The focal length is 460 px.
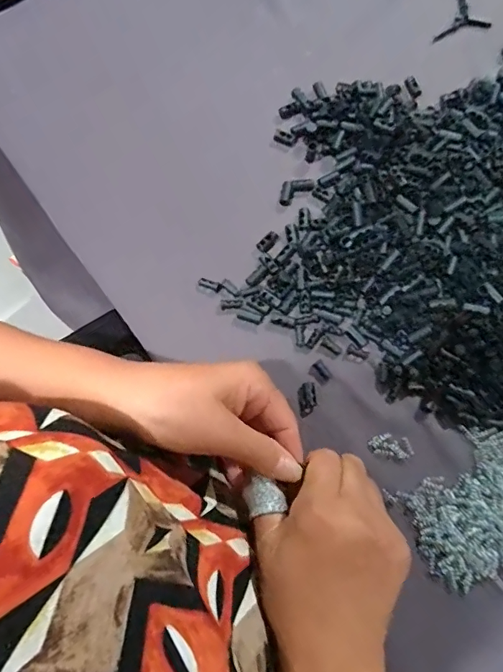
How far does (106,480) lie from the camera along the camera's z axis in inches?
8.22

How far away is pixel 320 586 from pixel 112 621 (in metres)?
0.114

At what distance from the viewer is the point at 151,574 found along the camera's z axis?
0.204 m

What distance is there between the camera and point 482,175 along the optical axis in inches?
15.24

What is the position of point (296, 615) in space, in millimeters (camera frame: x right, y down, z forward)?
(25, 153, 245)

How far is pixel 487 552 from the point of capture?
0.322m

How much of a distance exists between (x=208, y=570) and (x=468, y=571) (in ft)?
0.645

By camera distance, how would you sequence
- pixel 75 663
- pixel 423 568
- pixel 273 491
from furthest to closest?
pixel 423 568 > pixel 273 491 > pixel 75 663

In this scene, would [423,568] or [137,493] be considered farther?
[423,568]

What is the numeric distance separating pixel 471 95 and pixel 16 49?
1.411ft

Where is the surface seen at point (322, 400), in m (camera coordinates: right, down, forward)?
(0.054, 0.050, 0.351)

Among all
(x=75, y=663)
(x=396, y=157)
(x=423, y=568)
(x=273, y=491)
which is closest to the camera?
(x=75, y=663)

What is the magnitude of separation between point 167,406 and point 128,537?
7.7cm

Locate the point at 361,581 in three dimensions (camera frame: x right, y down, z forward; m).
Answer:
(0.061, 0.136, 0.250)

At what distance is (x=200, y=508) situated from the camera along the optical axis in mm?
268

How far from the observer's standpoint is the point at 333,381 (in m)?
0.356

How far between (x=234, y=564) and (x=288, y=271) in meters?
0.217

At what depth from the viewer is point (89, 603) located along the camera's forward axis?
0.181 m

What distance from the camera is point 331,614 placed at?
0.243m

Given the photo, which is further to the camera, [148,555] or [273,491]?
[273,491]

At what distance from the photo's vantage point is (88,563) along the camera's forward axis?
186mm

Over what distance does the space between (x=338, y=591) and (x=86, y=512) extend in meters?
0.143

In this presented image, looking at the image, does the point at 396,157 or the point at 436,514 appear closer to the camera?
the point at 436,514
